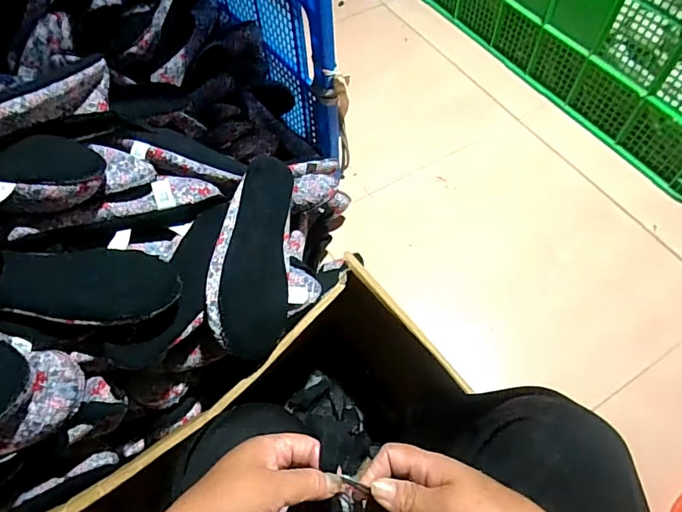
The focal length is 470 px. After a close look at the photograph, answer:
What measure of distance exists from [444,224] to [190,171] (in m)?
0.560

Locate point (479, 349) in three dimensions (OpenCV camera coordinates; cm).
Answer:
(26.6, 17.8, 90.0)

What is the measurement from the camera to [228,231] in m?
0.582

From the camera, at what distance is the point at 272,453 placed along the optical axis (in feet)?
1.162

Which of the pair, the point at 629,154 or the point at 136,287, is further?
the point at 629,154

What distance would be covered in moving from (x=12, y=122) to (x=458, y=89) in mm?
1085

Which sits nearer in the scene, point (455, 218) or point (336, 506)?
point (336, 506)

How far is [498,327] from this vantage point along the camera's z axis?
2.982 feet

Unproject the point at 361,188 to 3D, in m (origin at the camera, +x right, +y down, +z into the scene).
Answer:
(0.046, -0.155, 1.088)

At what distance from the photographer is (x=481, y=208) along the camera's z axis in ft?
3.405

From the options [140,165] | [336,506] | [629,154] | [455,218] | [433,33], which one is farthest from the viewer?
[433,33]

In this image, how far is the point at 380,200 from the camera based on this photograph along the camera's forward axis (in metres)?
1.063

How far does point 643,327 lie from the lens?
0.903 metres

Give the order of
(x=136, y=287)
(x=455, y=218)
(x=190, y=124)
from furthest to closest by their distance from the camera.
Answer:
(x=455, y=218)
(x=190, y=124)
(x=136, y=287)

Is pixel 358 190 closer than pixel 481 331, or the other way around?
pixel 481 331

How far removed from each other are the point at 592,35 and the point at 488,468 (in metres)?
1.076

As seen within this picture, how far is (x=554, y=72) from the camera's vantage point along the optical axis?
124.3 cm

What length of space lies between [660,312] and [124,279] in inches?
37.29

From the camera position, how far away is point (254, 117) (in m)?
0.959

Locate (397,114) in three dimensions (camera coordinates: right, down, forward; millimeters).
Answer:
(149, -376, 1254)

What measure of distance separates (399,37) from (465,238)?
2.453ft

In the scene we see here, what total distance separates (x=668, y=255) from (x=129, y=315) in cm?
105.3

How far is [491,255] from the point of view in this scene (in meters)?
0.975
